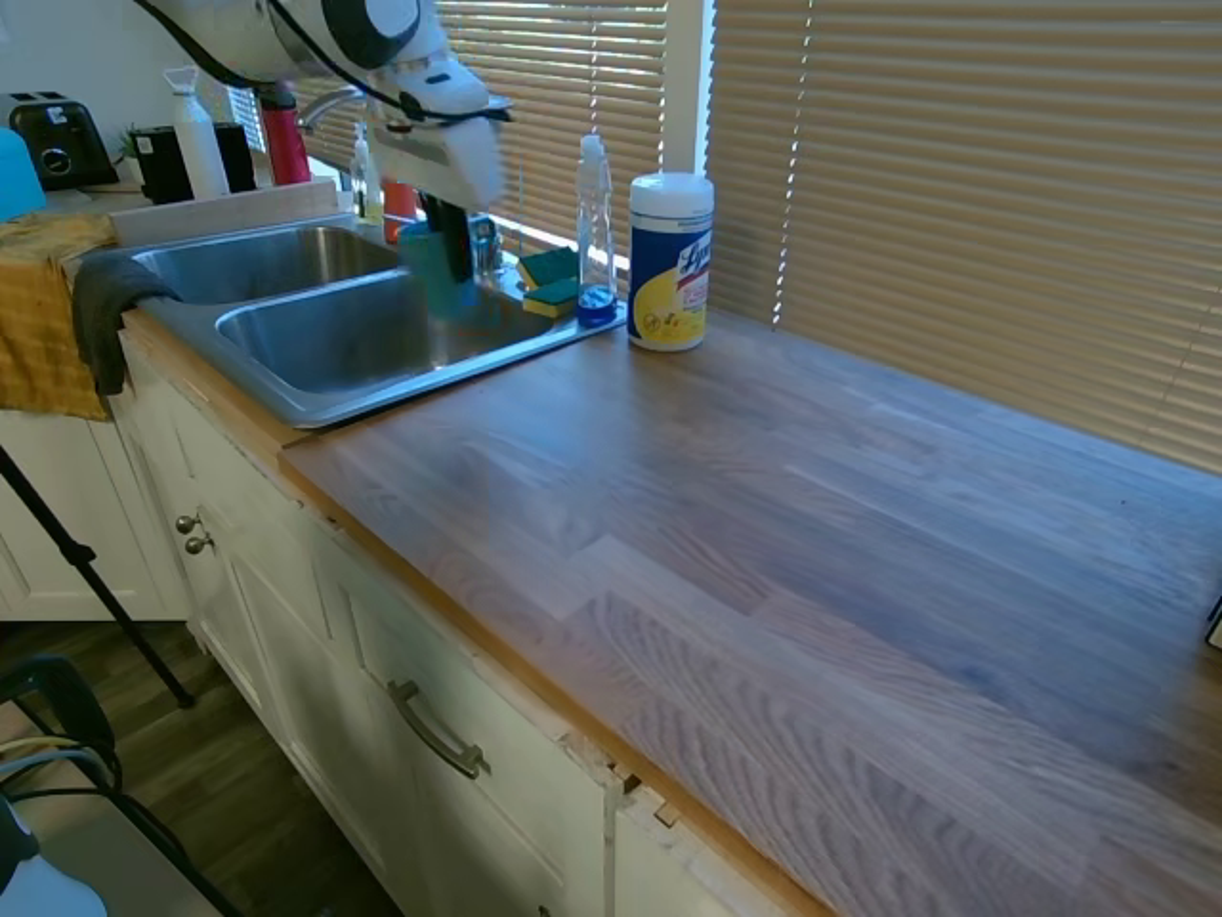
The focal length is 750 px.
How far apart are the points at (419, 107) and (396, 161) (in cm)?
13.1
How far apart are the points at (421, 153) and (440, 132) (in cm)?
7.2
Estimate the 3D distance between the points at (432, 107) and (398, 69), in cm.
5.4
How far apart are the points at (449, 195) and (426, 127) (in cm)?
6.7
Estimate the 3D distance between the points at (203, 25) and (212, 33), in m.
0.007
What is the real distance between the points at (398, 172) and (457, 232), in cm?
8.6
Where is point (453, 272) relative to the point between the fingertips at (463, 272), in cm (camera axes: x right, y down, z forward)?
-0.9, 0.2, -0.7
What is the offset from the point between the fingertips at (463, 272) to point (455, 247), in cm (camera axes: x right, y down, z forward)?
-0.1, -1.7, -3.6
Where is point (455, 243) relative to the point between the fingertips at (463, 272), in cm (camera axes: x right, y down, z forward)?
0.0, -2.0, -3.9
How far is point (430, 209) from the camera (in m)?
0.773
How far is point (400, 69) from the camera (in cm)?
64.9
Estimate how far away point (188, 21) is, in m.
0.561
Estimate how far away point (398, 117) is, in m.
0.669
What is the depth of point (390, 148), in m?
0.757
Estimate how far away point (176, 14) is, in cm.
55.4
